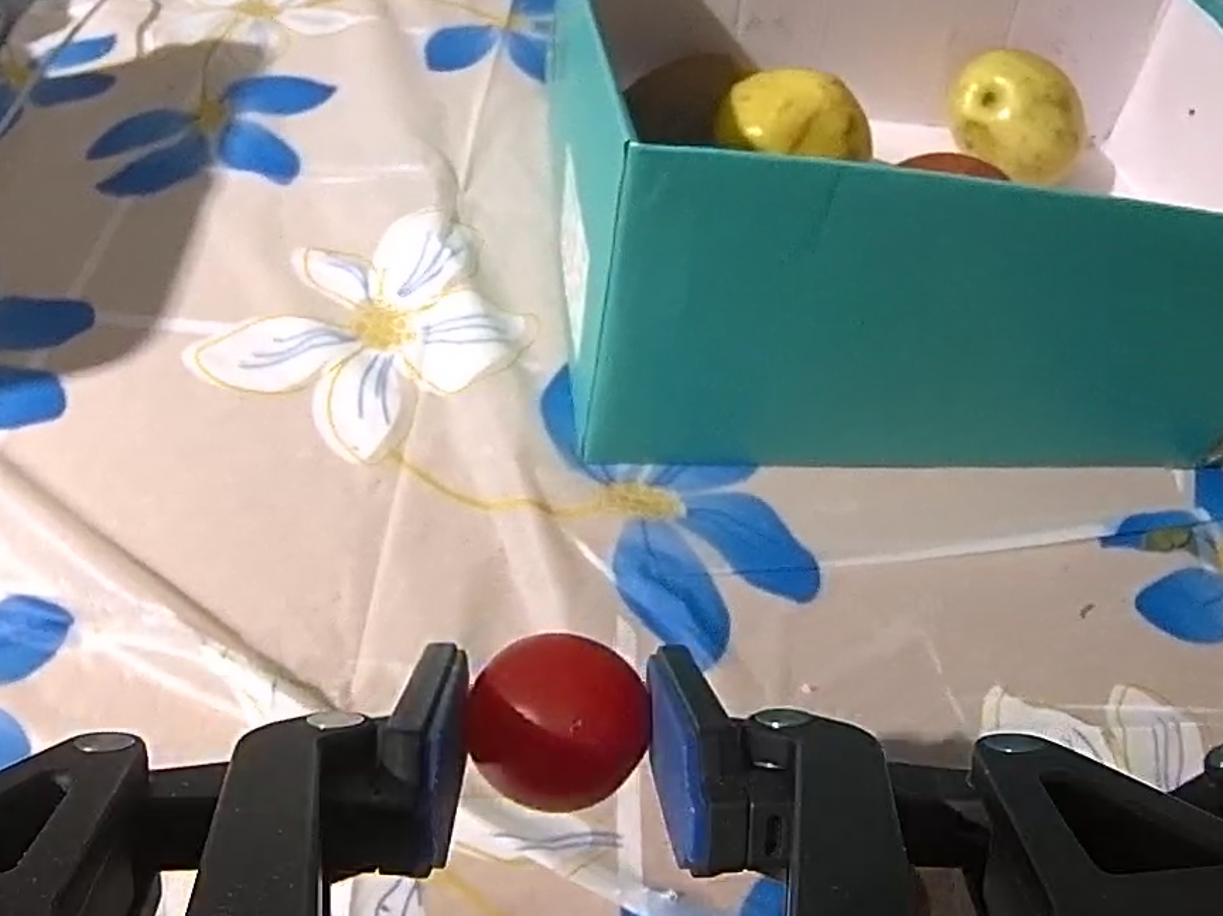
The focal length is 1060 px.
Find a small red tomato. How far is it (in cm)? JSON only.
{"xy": [559, 711], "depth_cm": 12.9}
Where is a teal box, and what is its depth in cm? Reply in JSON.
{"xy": [1186, 304], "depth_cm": 26.6}
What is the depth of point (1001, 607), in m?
0.285
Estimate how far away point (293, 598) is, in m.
0.271
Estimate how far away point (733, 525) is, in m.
0.298
